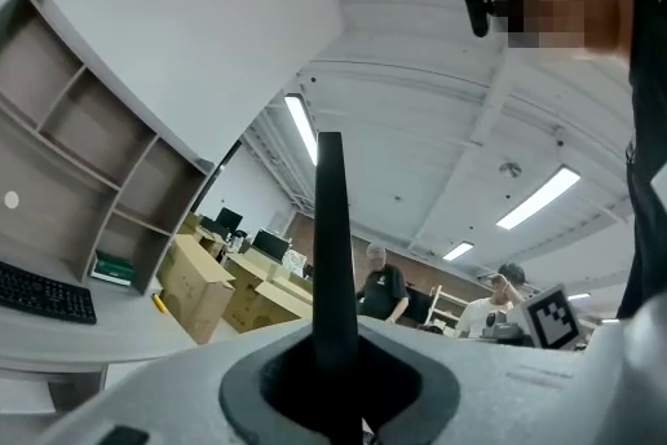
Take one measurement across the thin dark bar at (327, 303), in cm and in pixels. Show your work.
Physical size: about 1.7 cm
Opposite edges: (313, 304), (354, 302)
Size in the image = sqrt((354 - 313)^2 + (304 - 302)^2) = 41 px
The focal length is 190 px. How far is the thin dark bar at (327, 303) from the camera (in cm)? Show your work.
Distance from the camera = focal length * physical size / size in the image = 190 * 1.7 / 41 = 7.9 cm
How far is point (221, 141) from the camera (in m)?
0.819
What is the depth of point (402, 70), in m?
1.404
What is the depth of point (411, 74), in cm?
139.7
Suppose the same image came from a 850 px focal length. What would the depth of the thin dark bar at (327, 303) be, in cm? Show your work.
Distance from the camera = focal length * physical size / size in the image = 850 * 1.7 / 41 = 35.2 cm
